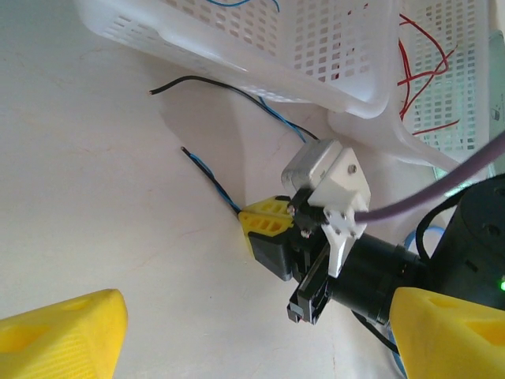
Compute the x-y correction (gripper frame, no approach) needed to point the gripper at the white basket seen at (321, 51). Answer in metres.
0.064 metres right and 0.062 metres up

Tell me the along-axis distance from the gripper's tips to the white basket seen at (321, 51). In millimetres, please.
about 266 millimetres

